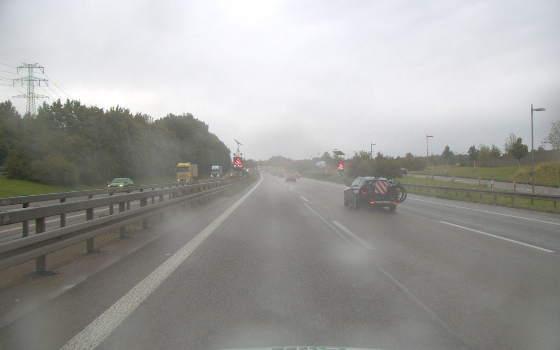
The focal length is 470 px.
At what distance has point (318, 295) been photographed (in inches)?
239

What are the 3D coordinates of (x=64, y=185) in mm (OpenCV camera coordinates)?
(-29068, 1640, 62337)

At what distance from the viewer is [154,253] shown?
921 centimetres

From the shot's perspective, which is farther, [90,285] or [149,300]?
[90,285]

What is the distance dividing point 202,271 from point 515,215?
1547cm

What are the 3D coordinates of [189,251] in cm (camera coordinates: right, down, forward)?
(-190, 151, 938)

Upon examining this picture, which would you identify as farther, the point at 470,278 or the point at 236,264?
the point at 236,264

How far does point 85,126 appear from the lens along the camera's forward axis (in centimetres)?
7611

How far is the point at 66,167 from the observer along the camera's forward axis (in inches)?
2414

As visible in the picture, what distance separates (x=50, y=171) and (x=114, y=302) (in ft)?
194

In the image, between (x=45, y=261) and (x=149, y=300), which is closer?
(x=149, y=300)

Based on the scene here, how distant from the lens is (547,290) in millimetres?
6444

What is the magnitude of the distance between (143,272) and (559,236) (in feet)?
34.3

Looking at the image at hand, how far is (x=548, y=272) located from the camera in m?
7.62

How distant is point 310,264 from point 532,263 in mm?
4015

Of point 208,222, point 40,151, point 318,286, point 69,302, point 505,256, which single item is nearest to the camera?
point 69,302

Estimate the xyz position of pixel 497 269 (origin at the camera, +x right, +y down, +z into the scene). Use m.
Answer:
(3.59, 1.57, 7.95)

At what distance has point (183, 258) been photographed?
28.5ft

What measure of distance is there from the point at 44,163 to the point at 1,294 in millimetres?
58644

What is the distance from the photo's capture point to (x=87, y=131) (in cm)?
7479

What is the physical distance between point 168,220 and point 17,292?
9470 millimetres

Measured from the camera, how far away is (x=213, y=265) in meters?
7.93

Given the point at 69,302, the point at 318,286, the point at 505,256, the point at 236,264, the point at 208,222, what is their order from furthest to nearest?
1. the point at 208,222
2. the point at 505,256
3. the point at 236,264
4. the point at 318,286
5. the point at 69,302
